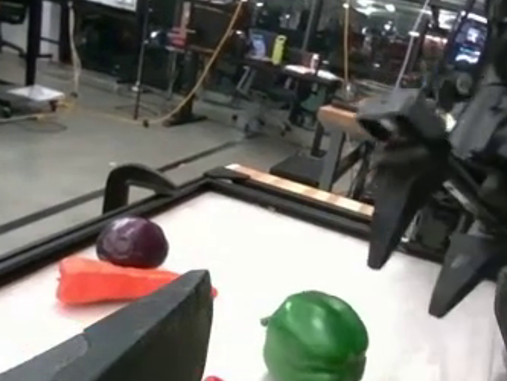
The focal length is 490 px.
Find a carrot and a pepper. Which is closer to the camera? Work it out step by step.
Carrot: at (114, 281), depth ≈ 44.8 cm
Pepper: at (315, 342), depth ≈ 37.7 cm
Depths: 37.7 < 44.8
Closer: pepper
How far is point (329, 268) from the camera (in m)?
0.633
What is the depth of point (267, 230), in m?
0.700
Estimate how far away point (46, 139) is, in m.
3.495
